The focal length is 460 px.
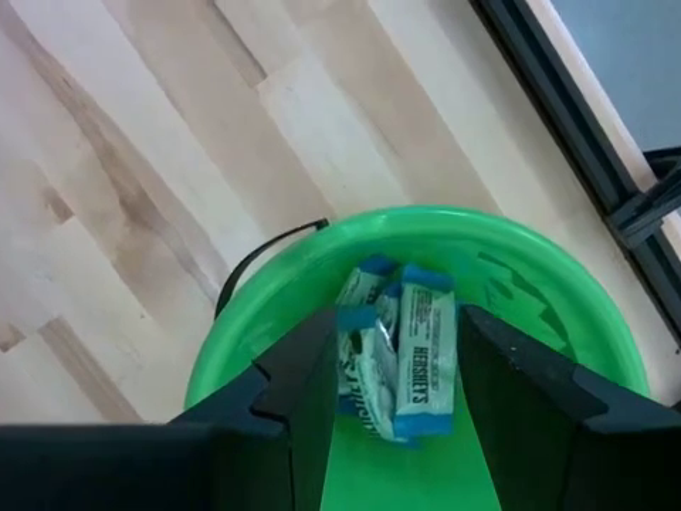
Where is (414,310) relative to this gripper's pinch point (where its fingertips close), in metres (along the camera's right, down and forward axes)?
(0.025, 0.013, 0.150)

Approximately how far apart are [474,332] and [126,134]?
262 millimetres

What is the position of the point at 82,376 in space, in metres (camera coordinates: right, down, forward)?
(-0.161, 0.076, 0.298)

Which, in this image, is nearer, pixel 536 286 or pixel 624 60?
pixel 536 286

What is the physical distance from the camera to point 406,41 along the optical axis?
0.28 m

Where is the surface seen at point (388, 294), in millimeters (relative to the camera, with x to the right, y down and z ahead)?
(28, 22, 266)

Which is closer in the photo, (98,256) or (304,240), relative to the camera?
(304,240)

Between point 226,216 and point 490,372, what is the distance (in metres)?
0.23

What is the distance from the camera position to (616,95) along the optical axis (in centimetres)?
107.4

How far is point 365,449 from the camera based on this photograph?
26.3 centimetres

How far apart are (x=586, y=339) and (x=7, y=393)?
33.2 centimetres

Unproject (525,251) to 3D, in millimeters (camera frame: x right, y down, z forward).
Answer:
(64, -1, 156)

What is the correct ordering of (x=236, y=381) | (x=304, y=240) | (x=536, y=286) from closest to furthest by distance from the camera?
(x=236, y=381) < (x=304, y=240) < (x=536, y=286)

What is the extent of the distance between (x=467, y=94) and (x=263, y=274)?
0.19 meters

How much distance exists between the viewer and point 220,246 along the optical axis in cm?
28.9

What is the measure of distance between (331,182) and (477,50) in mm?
120

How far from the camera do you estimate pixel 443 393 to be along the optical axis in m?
0.25

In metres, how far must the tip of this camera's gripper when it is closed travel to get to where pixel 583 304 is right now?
0.09

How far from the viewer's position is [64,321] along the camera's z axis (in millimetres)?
294

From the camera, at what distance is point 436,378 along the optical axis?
0.25 metres

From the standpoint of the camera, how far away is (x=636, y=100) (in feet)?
3.53

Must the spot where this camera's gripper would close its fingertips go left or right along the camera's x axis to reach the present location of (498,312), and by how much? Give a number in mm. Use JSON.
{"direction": "right", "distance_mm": 69}

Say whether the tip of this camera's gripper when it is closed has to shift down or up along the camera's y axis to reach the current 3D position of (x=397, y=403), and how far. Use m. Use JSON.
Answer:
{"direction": "down", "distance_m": 0.063}

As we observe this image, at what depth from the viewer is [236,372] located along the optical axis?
17.2 centimetres

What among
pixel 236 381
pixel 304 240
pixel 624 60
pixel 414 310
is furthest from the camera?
pixel 624 60

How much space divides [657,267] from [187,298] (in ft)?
0.95

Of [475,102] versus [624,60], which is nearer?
[475,102]
